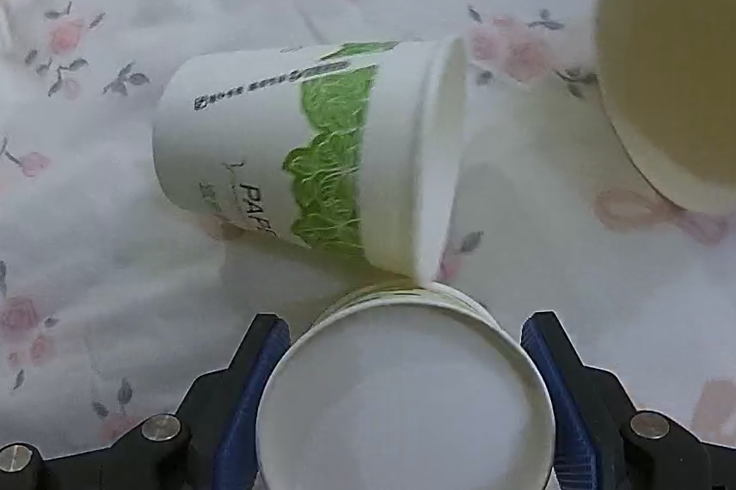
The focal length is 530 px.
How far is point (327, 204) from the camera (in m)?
0.12
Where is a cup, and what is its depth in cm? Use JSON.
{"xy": [328, 149], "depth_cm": 12.2}
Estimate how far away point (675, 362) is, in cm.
15.1
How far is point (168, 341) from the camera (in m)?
0.16
